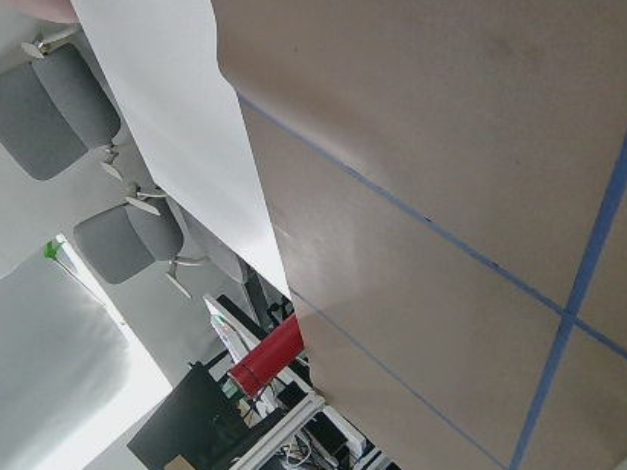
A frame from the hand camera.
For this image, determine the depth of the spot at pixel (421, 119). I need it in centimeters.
About 53.7 centimeters.

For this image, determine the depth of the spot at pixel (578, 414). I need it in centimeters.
About 66.2 centimeters.

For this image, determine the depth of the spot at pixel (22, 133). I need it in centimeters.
About 263.9 centimeters.

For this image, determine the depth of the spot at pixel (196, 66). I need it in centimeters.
About 108.0 centimeters.

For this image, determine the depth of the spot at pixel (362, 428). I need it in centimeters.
About 132.5 centimeters.

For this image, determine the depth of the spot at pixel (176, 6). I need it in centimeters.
About 98.9 centimeters.

